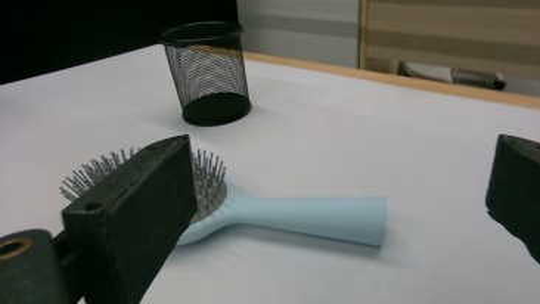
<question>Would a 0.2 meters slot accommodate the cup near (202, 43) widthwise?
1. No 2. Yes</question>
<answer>2.</answer>
